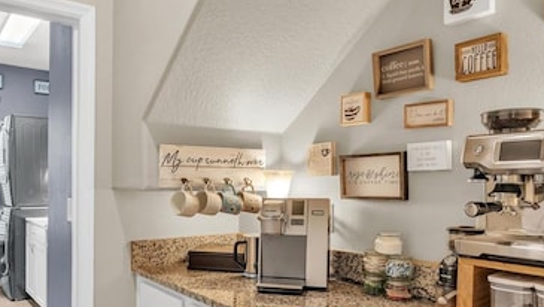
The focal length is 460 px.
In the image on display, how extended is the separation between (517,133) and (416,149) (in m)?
0.56

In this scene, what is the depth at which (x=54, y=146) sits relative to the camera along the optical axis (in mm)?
2504

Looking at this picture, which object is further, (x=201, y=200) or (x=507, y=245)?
(x=201, y=200)

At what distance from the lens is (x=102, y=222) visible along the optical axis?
6.53 feet

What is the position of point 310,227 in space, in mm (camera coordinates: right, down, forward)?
(141, 278, 1716)

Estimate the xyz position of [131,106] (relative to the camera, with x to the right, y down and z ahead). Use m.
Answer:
(-0.59, -0.19, 1.93)

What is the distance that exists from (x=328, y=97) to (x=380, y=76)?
0.27 m

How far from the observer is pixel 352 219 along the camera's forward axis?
1921 millimetres

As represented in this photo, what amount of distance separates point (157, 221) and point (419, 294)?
1.21m

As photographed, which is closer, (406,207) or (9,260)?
(406,207)

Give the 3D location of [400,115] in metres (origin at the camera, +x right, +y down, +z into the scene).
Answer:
(0.47, -0.13, 1.76)

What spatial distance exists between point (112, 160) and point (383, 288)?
127cm

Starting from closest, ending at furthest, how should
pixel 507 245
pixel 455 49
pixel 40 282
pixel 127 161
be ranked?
pixel 507 245
pixel 455 49
pixel 127 161
pixel 40 282

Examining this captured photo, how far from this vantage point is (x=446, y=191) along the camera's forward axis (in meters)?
1.61

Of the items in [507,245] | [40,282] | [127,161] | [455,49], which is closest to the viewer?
[507,245]

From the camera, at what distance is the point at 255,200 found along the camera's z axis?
1.96 metres

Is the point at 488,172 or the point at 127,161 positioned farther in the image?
the point at 127,161

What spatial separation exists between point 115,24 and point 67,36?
1.52 ft

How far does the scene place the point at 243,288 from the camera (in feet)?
5.63

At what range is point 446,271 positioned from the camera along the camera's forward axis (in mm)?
1390

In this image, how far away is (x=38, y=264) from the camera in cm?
399

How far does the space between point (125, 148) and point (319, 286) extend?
0.99 metres

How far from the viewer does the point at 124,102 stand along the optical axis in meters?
1.98
